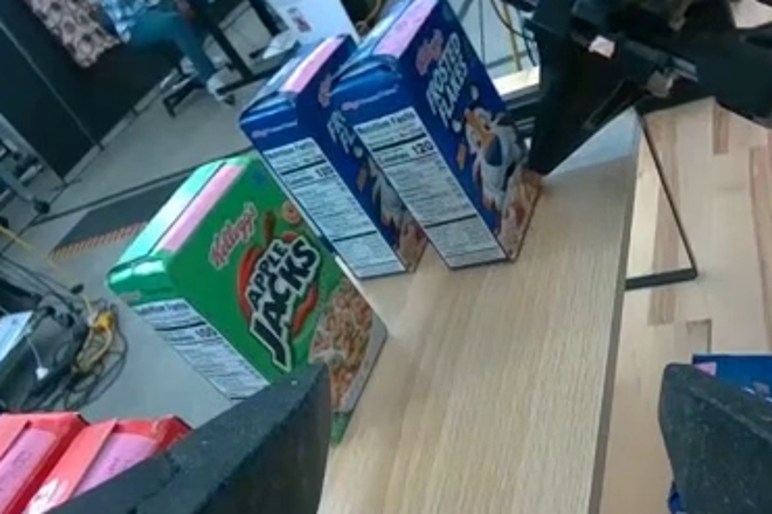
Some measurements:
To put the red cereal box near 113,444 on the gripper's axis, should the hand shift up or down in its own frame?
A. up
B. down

B.

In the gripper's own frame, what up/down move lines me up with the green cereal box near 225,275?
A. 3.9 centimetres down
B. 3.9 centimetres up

A.

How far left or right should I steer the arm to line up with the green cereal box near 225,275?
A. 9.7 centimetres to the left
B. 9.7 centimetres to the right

A.

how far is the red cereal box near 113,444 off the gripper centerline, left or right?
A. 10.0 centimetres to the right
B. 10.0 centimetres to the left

B.

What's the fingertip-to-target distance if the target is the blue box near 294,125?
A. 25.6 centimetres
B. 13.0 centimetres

A.

